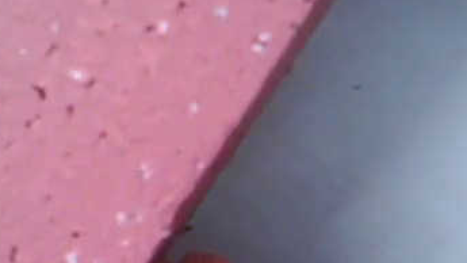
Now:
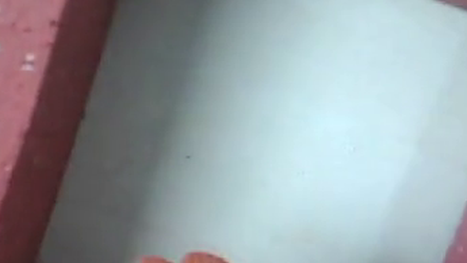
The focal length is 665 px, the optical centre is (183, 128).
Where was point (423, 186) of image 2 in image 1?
out of view
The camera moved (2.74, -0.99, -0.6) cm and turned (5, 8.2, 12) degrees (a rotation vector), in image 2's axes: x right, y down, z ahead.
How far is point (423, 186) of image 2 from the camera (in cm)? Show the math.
Match in image 1: out of view, so can't triangulate
Estimated depth ~ 16.1 cm
